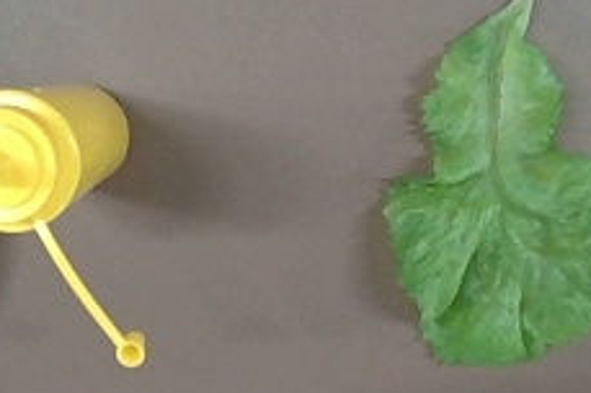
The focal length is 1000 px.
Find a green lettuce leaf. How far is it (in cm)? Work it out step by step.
Location: (512, 239)
Edge pixels: (436, 85), (568, 343)
Span in pixels = √((568 − 436)² + (343 − 85)²) = 290 px
Physical span ≈ 14.1 cm
Depth = focal length × physical span / span in pixels = 1000 × 14.1 / 290 = 48.6 cm
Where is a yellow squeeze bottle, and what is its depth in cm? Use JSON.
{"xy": [27, 153], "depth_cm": 32.2}
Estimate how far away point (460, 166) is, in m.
0.455
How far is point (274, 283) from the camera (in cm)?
48.4
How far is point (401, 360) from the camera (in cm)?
49.3
